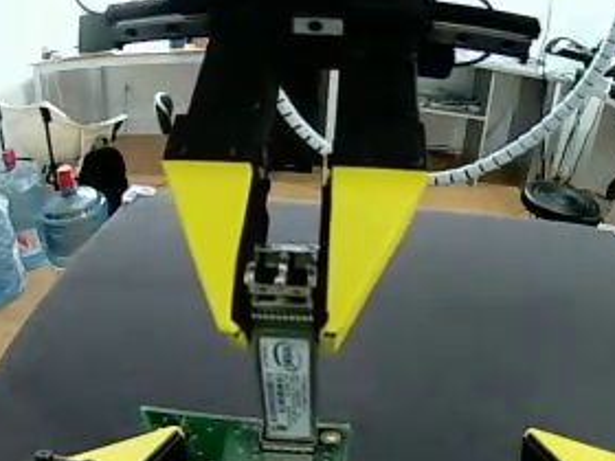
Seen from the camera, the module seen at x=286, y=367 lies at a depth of 5 in.
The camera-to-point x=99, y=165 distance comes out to 74 in.
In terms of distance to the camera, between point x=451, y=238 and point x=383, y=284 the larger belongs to point x=451, y=238.
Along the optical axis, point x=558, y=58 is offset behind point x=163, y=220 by 62 in.
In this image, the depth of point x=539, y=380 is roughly 13 in.
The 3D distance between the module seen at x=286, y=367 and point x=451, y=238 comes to 17 in.
